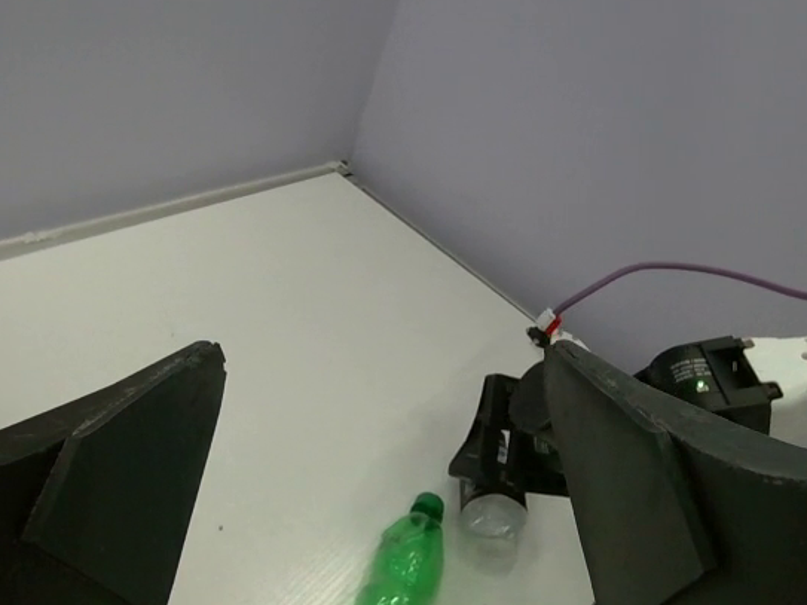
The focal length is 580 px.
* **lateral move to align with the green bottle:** Right: 0.3 centimetres.
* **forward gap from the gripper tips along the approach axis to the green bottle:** 3.1 centimetres.
